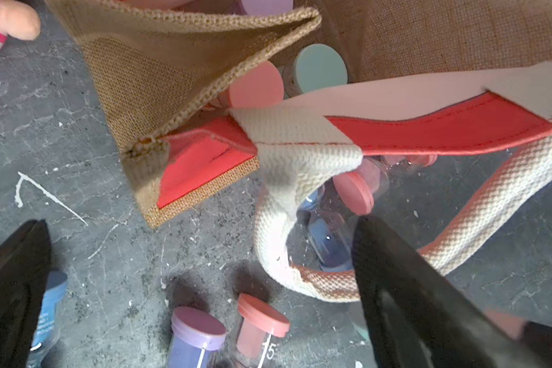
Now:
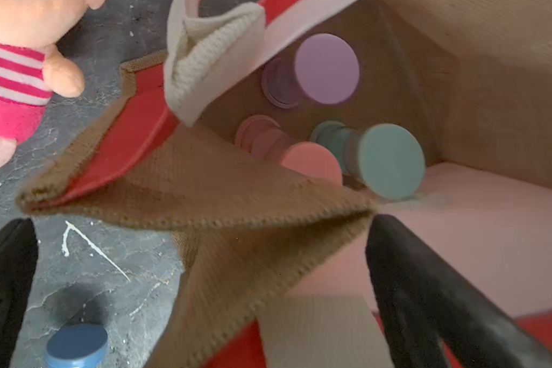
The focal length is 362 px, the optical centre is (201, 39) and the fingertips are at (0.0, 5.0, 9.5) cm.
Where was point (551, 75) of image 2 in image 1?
out of view
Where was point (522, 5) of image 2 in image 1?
out of view
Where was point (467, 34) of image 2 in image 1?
out of view
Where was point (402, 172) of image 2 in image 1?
[330, 77]
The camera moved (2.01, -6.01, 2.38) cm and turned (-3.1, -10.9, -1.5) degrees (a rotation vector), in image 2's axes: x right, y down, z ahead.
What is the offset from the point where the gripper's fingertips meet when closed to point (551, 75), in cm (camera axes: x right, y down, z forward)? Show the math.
Match in image 1: out of view, so can't triangulate
Depth by eye ≈ 20.1 cm
Right of the camera = (x - centre x) * depth / focal length = (551 - 201) * 20.1 / 362 = 19.4 cm
Down from the camera = (y - centre y) * depth / focal length = (75 - 39) * 20.1 / 362 = 2.0 cm
From the fingertips = (right, down, depth) - fingertips = (19.4, 2.0, 20.1) - (0.0, 5.0, 9.5) = (19.4, -3.0, 10.6) cm
Between the fingers? no
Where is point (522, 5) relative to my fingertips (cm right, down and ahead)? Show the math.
Match in image 1: out of view, so can't triangulate
Depth by eye ≈ 19.9 cm
Right of the camera ≈ 17.7 cm
Down from the camera ≈ -1.7 cm
From the fingertips = (right, down, depth) - fingertips = (17.7, -1.7, 19.9) - (0.0, 5.0, 9.5) = (17.7, -6.7, 10.4) cm
Between the fingers? no
